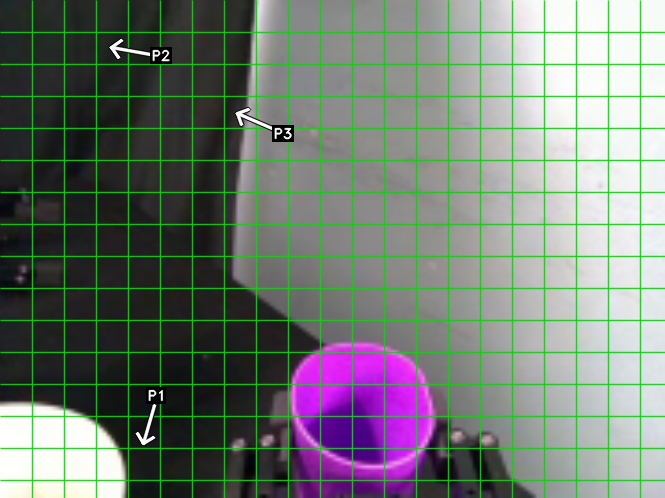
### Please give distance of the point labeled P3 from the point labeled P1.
0.658 metres

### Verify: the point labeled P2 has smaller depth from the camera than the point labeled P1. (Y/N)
N

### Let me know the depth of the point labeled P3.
0.839 metres

